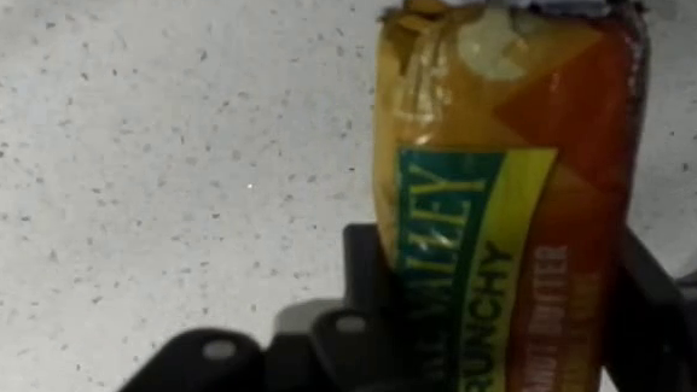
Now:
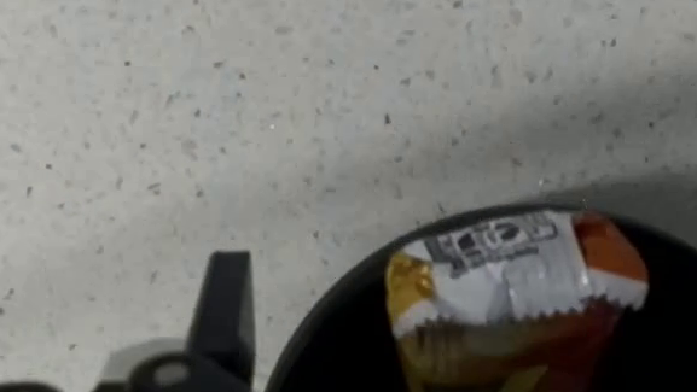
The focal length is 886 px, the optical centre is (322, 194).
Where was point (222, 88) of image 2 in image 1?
hidden
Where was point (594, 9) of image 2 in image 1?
out of view
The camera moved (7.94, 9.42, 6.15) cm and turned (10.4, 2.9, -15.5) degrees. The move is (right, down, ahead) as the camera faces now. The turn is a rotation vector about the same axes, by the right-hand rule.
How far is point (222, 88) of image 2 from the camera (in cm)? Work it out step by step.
Same point in image 1: hidden, so can't triangulate
Estimated depth ~ 23.0 cm
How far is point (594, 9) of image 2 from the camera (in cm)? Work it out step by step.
Same point in image 1: out of view, so can't triangulate
Estimated depth ~ 22.6 cm
